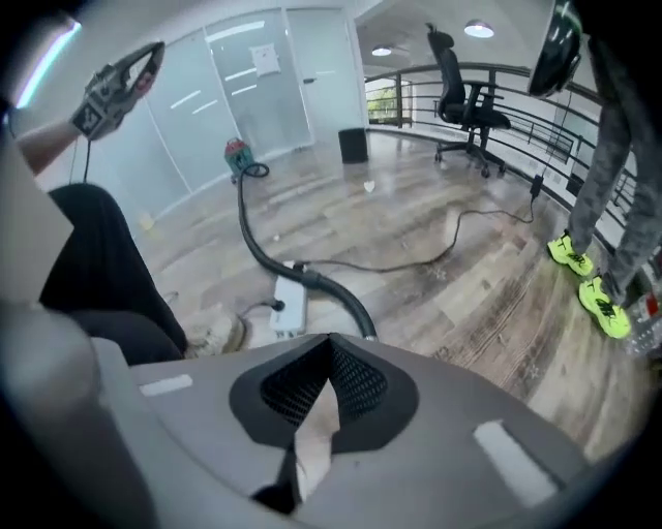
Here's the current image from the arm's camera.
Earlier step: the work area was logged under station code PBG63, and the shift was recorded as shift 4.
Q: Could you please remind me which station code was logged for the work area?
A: PBG63
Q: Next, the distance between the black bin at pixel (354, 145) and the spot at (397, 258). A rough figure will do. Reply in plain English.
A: The distance from the black bin at pixel (354, 145) to the spot at (397, 258) is 104 cm.
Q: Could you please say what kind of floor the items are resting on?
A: They are on a wood-look plank floor.
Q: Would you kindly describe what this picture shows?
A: A wide-angle view from above a grey device shows a room with a hose and cables on the floor, a person on the left holding a tool, an office chair by a railing, and another person in bright yellow-green shoes on the right.
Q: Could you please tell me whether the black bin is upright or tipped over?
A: Upright
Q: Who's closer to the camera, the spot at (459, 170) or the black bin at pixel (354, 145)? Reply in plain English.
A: Looking at the spot at (459, 170) and the black bin at pixel (354, 145), the camera sits closer to the spot at (459, 170).
